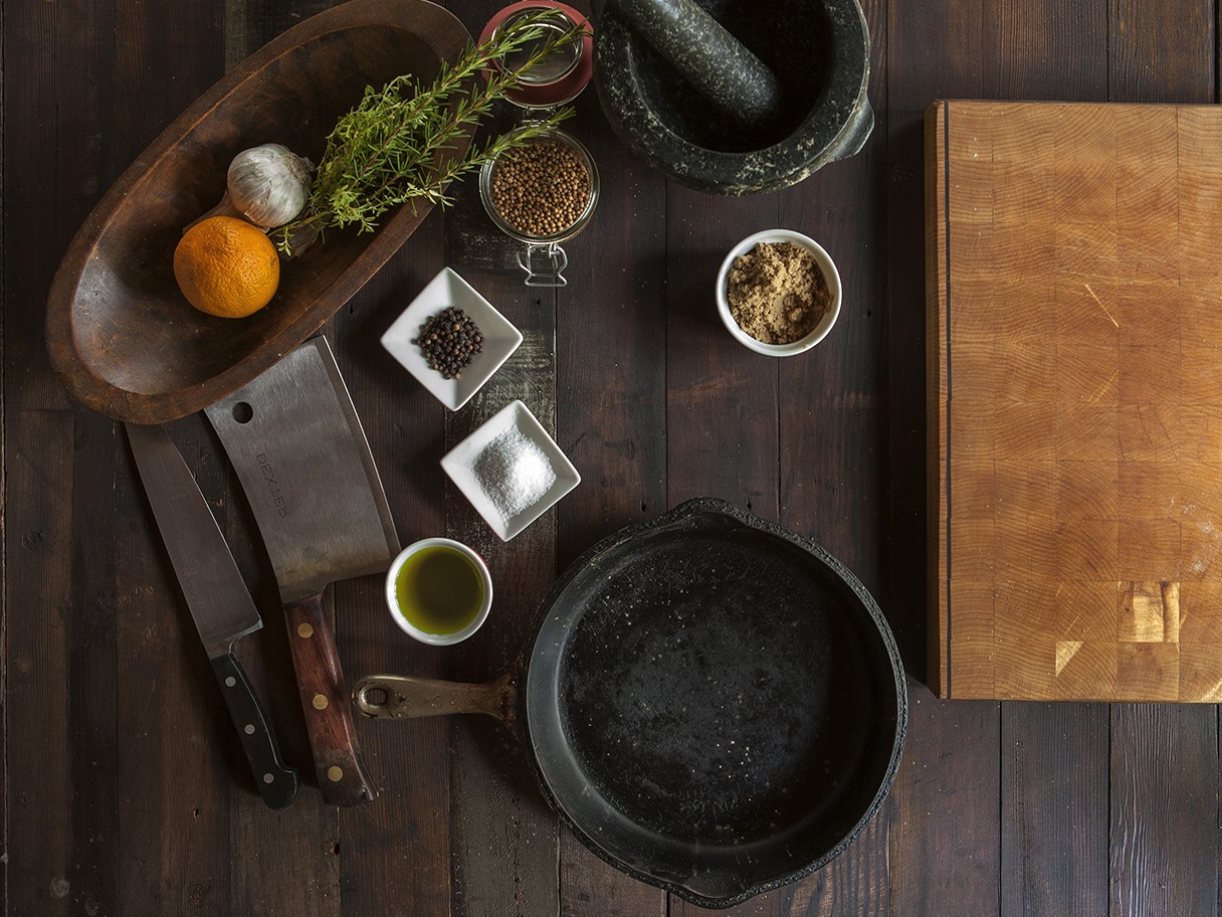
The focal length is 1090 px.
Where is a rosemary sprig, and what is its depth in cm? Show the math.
Position in the image: (416, 139)
Edge pixels: (275, 241), (581, 29)
Apparent size = √((581 - 275)² + (241 - 29)²) = 372 px
Physical size ≈ 24.1 cm
Distance = focal length × physical size / apparent size = 1090 × 24.1 / 372 = 70.6 cm
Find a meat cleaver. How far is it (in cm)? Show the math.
Position in the image: (312, 530)
Edge pixels: (289, 353), (348, 806)
Apparent size = √((348 - 289)² + (806 - 353)²) = 457 px
Physical size ≈ 32.8 cm
Distance = focal length × physical size / apparent size = 1090 × 32.8 / 457 = 78.2 cm
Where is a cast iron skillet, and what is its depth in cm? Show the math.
Position in the image: (699, 702)
Edge pixels: (357, 683), (902, 721)
Apparent size = √((902 - 357)² + (721 - 683)²) = 546 px
Physical size ≈ 39.3 cm
Distance = focal length × physical size / apparent size = 1090 × 39.3 / 546 = 78.5 cm
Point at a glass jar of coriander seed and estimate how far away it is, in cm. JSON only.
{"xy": [553, 160], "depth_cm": 76.3}
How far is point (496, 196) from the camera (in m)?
0.762
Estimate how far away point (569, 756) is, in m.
0.784
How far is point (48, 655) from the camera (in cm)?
80.6
